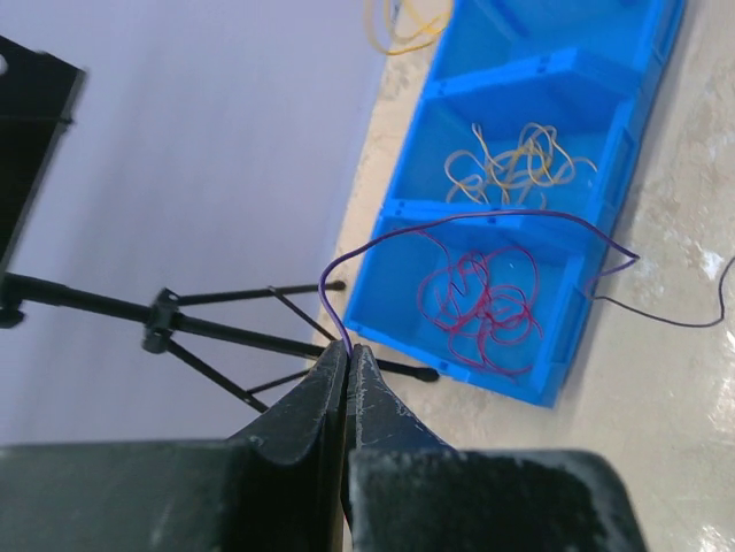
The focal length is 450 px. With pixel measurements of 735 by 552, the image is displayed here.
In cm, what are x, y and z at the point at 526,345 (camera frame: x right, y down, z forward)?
(16.0, 6.9, 47.1)

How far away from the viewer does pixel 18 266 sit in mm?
565

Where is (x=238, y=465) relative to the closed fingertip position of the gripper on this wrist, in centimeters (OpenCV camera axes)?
(-0.3, -0.9, -11.2)

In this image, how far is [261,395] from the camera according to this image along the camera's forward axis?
0.763 metres

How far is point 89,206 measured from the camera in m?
0.609

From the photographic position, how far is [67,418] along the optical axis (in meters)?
0.602

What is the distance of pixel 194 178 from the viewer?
0.693 meters

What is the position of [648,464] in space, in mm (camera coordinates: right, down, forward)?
(224, 151, 363)

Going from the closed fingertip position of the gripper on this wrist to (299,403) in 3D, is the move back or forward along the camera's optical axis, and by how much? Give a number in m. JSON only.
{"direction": "back", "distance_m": 0.055}

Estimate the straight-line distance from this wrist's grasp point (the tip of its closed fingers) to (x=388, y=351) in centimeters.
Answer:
48.9

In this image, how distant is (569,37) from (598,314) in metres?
0.351

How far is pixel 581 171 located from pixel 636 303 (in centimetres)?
15.7

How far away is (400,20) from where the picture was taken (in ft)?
2.861

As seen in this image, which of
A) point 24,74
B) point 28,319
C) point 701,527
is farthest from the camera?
point 28,319

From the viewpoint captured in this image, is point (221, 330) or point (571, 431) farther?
point (221, 330)

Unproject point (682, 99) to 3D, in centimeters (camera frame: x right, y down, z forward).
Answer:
(29.6, -17.3, 42.5)

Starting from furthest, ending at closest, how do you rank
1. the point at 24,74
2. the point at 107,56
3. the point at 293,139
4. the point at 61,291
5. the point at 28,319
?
the point at 293,139, the point at 107,56, the point at 28,319, the point at 61,291, the point at 24,74

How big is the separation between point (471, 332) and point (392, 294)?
0.354 ft

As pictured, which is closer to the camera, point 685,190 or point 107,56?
point 685,190

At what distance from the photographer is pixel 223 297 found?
0.558 meters

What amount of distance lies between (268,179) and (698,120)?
601 mm

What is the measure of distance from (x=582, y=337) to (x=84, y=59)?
0.713 meters

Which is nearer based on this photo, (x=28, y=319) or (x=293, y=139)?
(x=28, y=319)

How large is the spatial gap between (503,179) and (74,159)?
56.8 centimetres

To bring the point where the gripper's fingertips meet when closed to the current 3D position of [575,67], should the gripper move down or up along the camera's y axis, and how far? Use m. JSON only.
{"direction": "up", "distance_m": 0.214}

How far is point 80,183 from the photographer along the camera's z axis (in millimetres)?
602

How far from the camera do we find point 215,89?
707 mm
